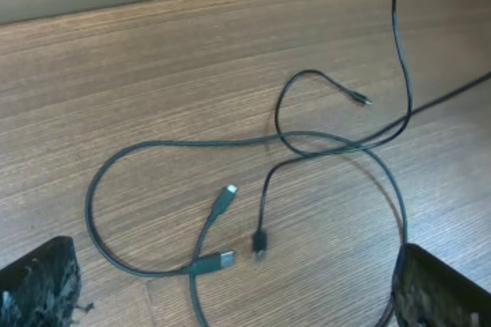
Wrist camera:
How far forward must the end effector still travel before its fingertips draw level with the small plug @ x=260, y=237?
24.3 cm
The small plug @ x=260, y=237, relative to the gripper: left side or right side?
Right
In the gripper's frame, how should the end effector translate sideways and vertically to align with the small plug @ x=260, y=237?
Right: 1.8 cm, down: 21.6 cm
